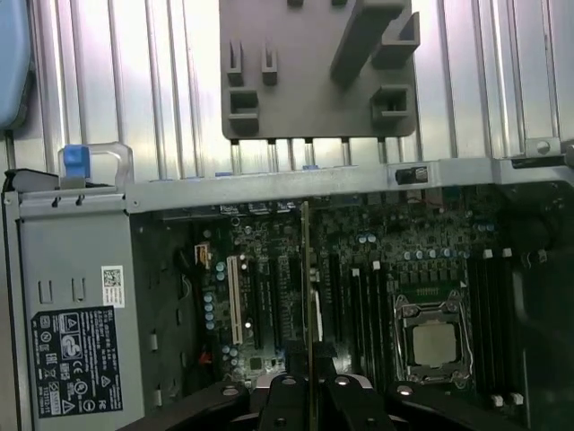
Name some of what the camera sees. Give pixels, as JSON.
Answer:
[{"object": "stick", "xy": [306, 241]}]

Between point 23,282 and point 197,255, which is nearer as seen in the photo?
point 23,282

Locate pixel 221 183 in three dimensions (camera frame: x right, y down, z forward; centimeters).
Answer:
(-3.8, -2.2, 21.2)

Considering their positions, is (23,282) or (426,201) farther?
(426,201)

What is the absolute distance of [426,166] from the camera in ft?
0.71

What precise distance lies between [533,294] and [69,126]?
507mm

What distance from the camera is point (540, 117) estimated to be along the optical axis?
15.30 inches

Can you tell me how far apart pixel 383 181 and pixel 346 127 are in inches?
7.09

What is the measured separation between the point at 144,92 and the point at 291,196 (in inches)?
10.12

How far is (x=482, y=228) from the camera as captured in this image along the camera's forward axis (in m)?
0.36

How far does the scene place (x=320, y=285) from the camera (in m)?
0.36

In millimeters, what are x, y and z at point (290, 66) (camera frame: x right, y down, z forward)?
(5, -163, 375)

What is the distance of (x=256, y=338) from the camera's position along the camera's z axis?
357 millimetres

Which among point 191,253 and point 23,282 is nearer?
point 23,282

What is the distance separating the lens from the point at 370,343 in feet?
1.19

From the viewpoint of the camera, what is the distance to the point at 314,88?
0.38 meters

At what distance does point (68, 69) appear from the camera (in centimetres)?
37.5

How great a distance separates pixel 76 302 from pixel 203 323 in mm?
159
